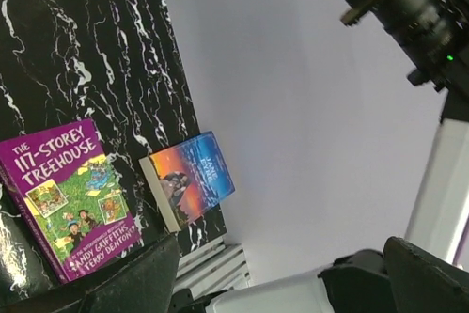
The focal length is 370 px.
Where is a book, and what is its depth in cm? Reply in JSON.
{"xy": [56, 173], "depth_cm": 48.3}
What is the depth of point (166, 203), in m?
0.660
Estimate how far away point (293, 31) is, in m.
0.718
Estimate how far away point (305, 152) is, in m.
0.767
